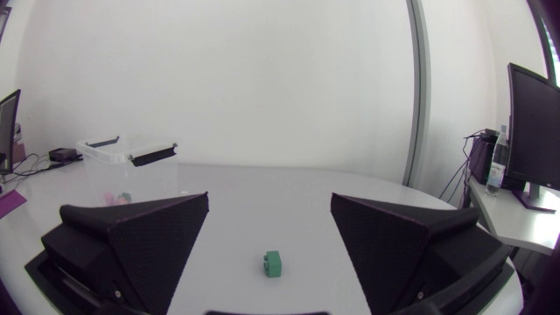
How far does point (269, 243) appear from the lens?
1.137 feet

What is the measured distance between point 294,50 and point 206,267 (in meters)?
0.76

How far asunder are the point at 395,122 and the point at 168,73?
1.04 meters

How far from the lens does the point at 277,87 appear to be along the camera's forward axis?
2.475 ft

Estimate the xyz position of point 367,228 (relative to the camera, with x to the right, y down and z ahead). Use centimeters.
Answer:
(3.7, 3.2, 6.7)

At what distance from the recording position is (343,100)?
0.77 m

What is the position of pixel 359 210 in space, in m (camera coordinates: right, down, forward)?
(0.036, 0.026, 0.074)

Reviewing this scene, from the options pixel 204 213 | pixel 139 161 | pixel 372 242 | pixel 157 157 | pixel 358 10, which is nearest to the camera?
pixel 372 242

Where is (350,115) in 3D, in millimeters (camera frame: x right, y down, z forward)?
(329, -136, 786)

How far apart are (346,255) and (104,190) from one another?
511 mm

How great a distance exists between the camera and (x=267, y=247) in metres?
0.34

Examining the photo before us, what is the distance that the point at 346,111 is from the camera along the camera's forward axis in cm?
78.2

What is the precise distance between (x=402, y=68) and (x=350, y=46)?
0.29 meters

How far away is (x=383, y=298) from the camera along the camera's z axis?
0.158 ft

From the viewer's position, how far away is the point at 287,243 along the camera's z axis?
34.8cm

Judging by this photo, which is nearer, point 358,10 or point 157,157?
point 157,157

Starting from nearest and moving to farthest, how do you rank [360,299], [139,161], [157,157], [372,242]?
[372,242], [360,299], [139,161], [157,157]

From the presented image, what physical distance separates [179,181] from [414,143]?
837 mm

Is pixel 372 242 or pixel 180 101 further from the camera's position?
pixel 180 101

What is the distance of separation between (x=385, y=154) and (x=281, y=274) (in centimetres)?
78.1

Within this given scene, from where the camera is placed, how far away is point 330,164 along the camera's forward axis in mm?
828

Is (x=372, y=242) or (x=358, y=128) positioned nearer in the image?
(x=372, y=242)

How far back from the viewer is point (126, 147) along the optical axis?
0.49 m
